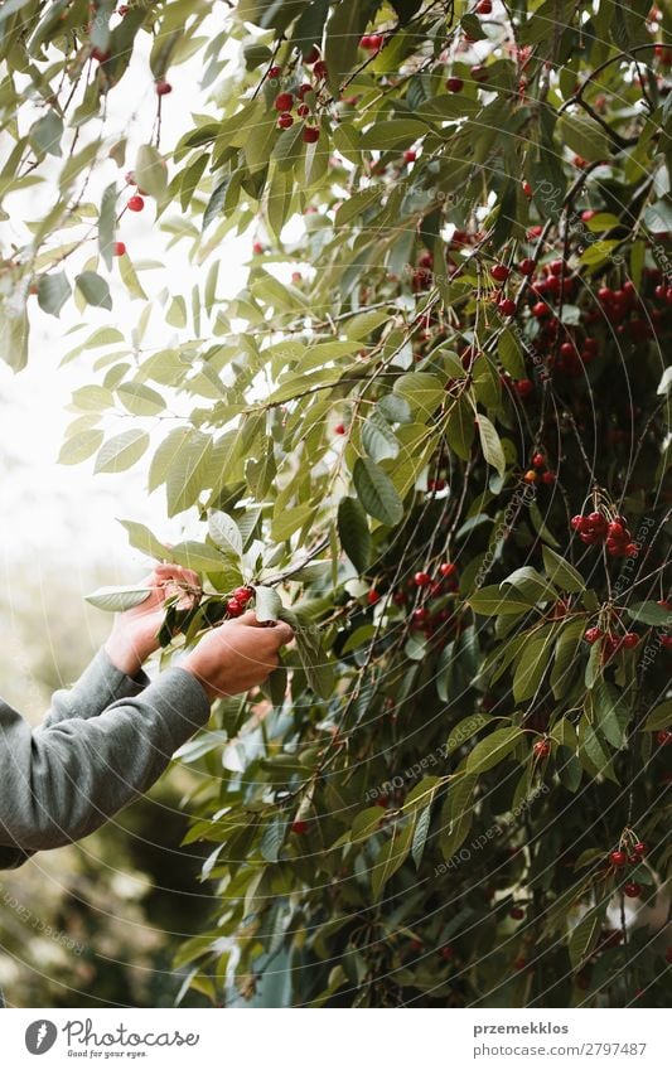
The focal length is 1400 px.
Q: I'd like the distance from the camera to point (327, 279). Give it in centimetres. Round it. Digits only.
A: 171
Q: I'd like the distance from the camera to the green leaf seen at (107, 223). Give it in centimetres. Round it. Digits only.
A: 134
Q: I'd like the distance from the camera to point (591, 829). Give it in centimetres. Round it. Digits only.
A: 167
